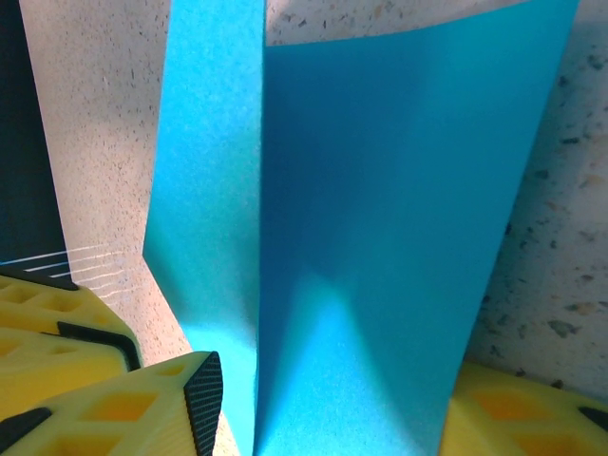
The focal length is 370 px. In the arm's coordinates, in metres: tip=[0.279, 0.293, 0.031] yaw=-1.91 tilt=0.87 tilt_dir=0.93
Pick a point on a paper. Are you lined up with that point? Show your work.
Paper: at (397, 142)
Going straight down, the gripper lands at: (322, 364)
Error right in the image ≈ 0.014 m
Error up in the image ≈ 0.055 m
Image right, in the arm's axes = (cos(yaw), sin(yaw)) = (cos(-1.91), sin(-1.91)) = (-0.333, -0.943)
Image up, in the arm's axes = (-sin(yaw), cos(yaw)) = (0.943, -0.333)
Move = error right × image right + error up × image up = 0.014 × (-0.333, -0.943) + 0.055 × (0.943, -0.333) = (0.047, -0.032) m
Goal = tip + move = (0.279, 0.293) + (0.047, -0.032) = (0.326, 0.261) m
Distance to move = √(0.047² + (-0.032)²) = 0.057 m
Lined up (within 0.02 m)? 0.057 ≥ 0.02, so no
